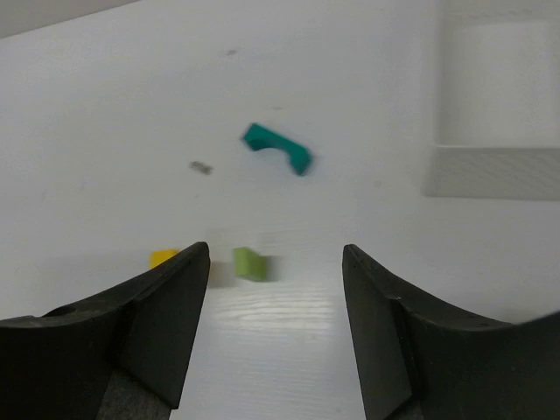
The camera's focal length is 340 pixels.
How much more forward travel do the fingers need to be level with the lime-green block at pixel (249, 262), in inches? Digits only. 3.4
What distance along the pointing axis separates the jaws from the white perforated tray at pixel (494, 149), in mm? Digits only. 99
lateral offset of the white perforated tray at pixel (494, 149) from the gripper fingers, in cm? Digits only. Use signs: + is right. 14.6
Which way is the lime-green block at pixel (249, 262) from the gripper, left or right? left
